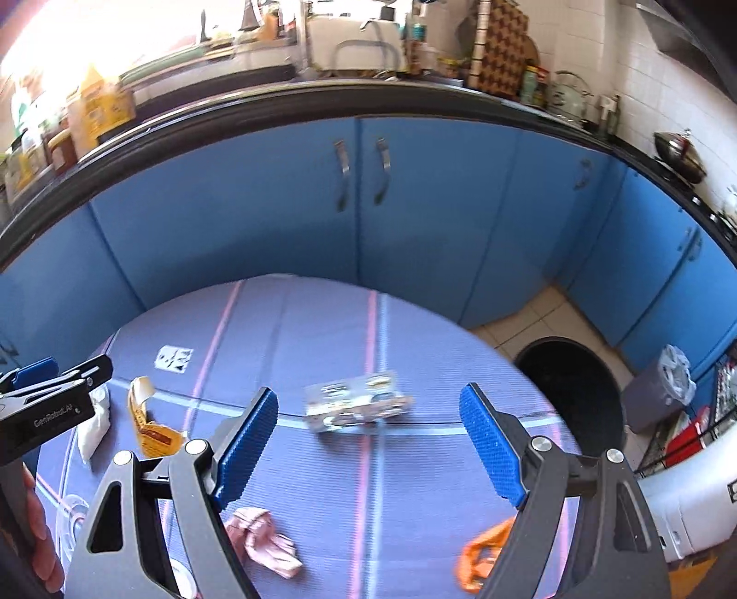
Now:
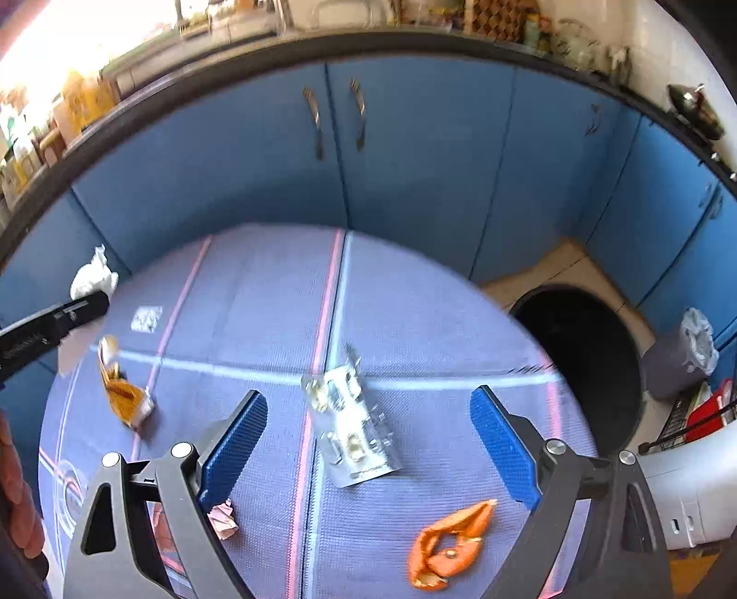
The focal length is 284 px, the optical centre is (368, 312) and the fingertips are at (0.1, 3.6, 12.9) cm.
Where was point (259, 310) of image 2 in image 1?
[303, 362]
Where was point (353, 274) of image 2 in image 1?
[392, 334]
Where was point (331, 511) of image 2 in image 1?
[387, 539]
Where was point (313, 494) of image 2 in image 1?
[372, 527]
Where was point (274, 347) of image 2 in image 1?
[322, 398]
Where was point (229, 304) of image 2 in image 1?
[270, 354]
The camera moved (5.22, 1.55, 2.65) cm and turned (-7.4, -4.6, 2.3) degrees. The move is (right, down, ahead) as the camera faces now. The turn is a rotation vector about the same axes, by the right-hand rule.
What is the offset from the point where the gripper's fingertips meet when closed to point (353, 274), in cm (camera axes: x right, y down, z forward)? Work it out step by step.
In image 1: (392, 334)
Lens distortion: small
With the camera's turn undone = (392, 334) rotated by (7.4, 4.6, -2.3) degrees = (415, 296)
Parallax in x = 415 - 353 = 62 px
Pixels from centre = 415 - 368 = 47 px
Depth = (focal length * move right - pixels from centre * move ahead) / parallax = (284 * 5.22 - 47 * 2.65) / 62 = (1482.48 - 124.55) / 62 = 1357.93 / 62 = 21.9 cm
Right of the camera = (x - centre x) * depth / focal length = (353 - 368) * 21.9 / 284 = -1.2 cm
Down from the camera = (y - centre y) * depth / focal length = (274 - 312) * 21.9 / 284 = -2.9 cm
From the fingertips = (right, down, depth) - fingertips = (-1.2, -2.9, 21.9) - (0.1, 3.6, 12.9) = (-1.3, -6.5, 9.0) cm
Would closing now pinch that exact spot? no
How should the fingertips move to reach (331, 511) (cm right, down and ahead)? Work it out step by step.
In image 1: (387, 539)
Lens distortion: too large to triangulate
Estimated depth ≈ 13.4 cm
Right of the camera ≈ -2.1 cm
Down from the camera ≈ 11.5 cm
From the fingertips = (right, down, depth) - fingertips = (-2.1, 11.5, 13.4) - (0.1, 3.6, 12.9) = (-2.2, 7.9, 0.5) cm
Would closing now pinch that exact spot? no
